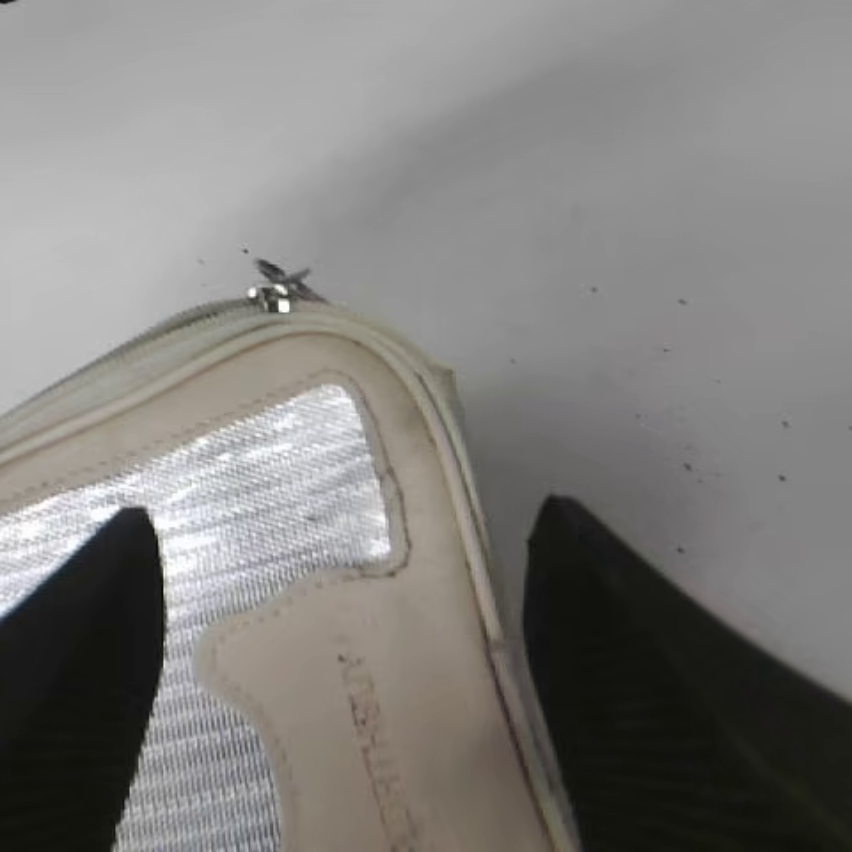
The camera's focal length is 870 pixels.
(1) Is the bag @ (286,714) within 3 cm of the gripper's line of approach? Write 1 for yes and 0 for no.
Solution: 0
(2) Forward distance along the gripper's pointing direction, fingertips to the bag @ (286,714)? Use centimeters. Leave out the unit.
Solution: 2.7
